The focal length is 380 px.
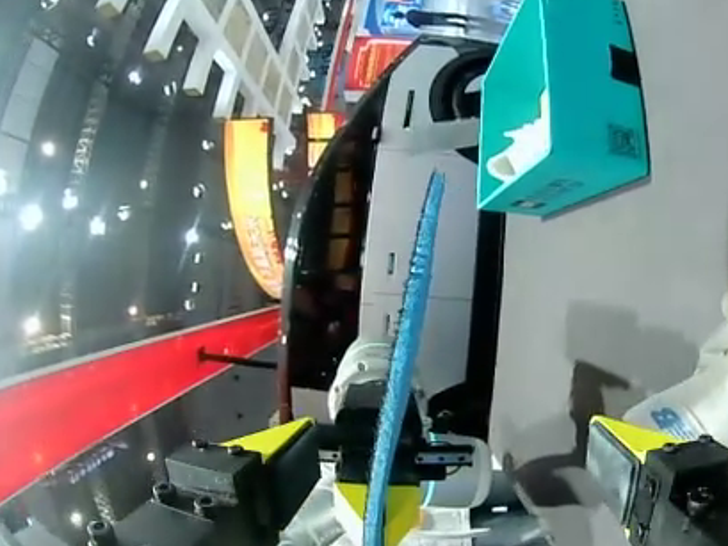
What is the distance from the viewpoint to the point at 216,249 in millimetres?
6791

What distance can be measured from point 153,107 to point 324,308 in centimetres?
471.2

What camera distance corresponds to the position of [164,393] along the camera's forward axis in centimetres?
535.9

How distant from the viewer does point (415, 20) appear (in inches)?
226.80

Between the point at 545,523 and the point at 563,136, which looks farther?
the point at 545,523

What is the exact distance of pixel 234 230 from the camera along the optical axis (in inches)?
265.33

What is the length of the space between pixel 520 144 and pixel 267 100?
7.36m

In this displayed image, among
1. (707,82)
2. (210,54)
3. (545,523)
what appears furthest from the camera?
(210,54)

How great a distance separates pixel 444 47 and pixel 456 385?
8.730 feet

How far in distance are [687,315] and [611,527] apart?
11.91 inches

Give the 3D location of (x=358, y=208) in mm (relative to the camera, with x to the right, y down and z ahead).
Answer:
(-47, -463, 2724)

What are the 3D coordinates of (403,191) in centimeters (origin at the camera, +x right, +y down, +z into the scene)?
(26.8, -58.7, 265.3)

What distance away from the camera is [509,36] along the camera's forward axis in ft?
1.73

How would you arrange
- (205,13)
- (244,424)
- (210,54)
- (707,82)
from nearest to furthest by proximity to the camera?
(707,82)
(205,13)
(210,54)
(244,424)

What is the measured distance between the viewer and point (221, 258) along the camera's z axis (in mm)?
6936

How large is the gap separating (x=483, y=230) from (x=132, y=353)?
5.14 metres

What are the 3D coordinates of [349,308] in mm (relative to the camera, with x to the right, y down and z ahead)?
(-107, 257, 2756)

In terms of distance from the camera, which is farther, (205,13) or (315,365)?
(205,13)

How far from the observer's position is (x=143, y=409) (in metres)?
4.84

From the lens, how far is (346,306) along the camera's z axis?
275.8 centimetres

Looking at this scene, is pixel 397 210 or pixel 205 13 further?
pixel 205 13

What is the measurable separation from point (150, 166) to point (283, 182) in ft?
8.06

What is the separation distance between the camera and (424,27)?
5.72 m
